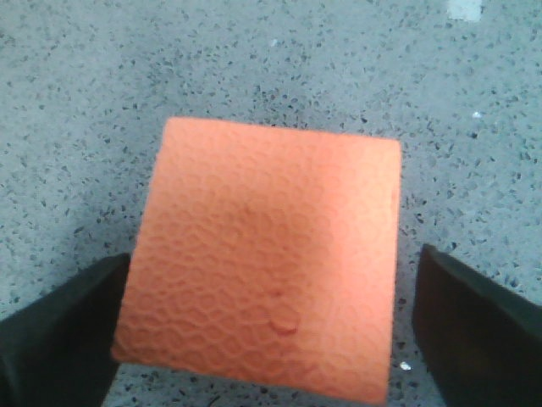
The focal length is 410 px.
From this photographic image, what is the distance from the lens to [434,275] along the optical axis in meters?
0.097

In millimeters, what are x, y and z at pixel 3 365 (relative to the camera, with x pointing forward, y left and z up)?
(61, 39, -27)

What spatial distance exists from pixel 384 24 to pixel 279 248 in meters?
0.129

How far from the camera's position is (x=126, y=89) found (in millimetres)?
183

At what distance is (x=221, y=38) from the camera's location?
18.6 centimetres

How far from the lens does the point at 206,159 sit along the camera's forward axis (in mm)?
101

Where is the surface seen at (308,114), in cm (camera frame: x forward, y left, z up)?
(17.1, -1.5, 2.9)

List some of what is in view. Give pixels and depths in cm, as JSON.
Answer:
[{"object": "cube", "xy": [263, 246], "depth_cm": 9.4}]

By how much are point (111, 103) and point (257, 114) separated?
6.4 cm

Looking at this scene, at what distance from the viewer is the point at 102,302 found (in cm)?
8.7

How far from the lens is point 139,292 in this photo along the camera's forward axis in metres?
0.093

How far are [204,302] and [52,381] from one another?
0.103ft

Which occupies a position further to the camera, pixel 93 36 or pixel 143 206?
pixel 93 36

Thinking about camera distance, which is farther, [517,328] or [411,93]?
[411,93]

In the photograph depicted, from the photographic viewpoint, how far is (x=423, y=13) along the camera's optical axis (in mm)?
180

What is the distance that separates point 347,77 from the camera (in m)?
0.174

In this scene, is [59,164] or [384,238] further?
[59,164]
